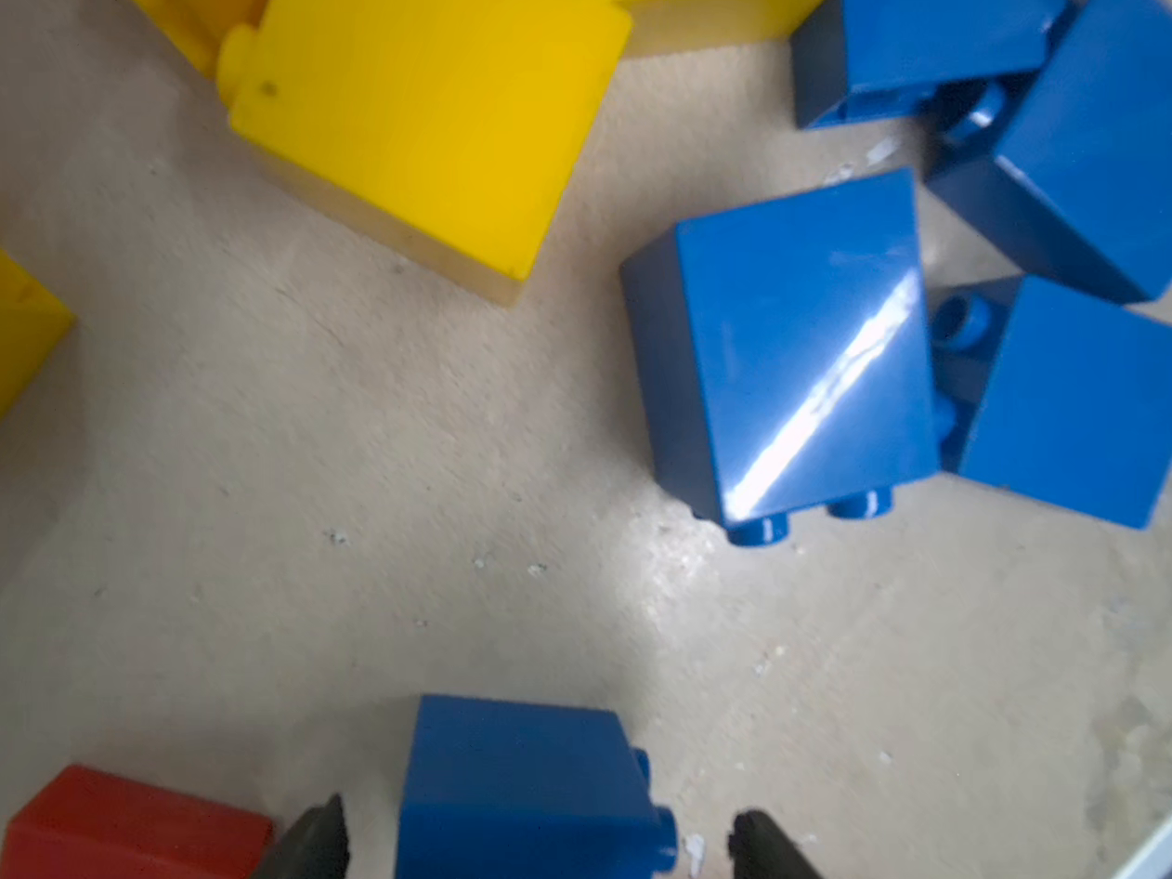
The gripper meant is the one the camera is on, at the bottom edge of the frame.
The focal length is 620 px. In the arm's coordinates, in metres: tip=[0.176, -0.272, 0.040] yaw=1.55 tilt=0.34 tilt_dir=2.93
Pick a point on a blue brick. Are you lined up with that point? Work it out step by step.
Blue brick: pixel (518, 851)
Spot straight below the gripper: (548, 849)
Gap right in the picture ≈ -0.004 m
Gap up in the picture ≈ 0.005 m
Picture right, in the arm's axes = (cos(yaw), sin(yaw)) = (cos(1.55), sin(1.55)) = (0.021, 1.000)
Picture up, in the arm's axes = (-sin(yaw), cos(yaw)) = (-1.000, 0.021)
Move = gap right × picture right + gap up × picture up = -0.004 × (0.021, 1.000) + 0.005 × (-1.000, 0.021) = (-0.005, -0.004) m
Goal = tip + move = (0.176, -0.272) + (-0.005, -0.004) = (0.171, -0.276) m
Distance to move = √((-0.005)² + (-0.004)²) = 0.006 m
Lined up (within 0.02 m)? 0.006 < 0.02, so yes
